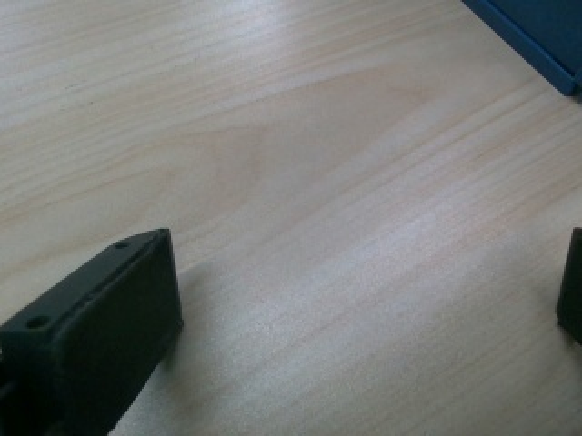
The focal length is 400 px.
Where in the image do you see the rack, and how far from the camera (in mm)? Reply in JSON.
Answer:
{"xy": [579, 46], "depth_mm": 109}

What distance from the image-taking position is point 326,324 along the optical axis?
0.095 m

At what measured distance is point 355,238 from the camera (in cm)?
10.4

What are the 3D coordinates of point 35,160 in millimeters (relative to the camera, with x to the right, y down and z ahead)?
(-76, -17, 125)

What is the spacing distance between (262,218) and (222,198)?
0.013 m

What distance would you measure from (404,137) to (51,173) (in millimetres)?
105

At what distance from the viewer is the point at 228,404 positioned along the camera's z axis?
89 mm

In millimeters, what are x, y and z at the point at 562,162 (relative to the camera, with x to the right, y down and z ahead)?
(80, -16, 109)

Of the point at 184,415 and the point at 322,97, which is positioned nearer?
the point at 184,415

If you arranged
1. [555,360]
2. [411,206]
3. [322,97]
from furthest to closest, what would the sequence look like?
[322,97] > [411,206] > [555,360]

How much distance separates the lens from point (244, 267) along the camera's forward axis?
4.06 inches

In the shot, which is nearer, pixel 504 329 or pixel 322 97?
pixel 504 329

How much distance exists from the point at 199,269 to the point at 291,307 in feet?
0.086

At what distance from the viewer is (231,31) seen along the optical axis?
5.69 inches

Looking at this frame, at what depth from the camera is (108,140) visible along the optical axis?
0.413 feet

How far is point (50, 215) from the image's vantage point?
11.5 cm

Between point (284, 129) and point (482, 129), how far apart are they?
61 mm

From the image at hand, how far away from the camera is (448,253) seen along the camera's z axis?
10.0cm
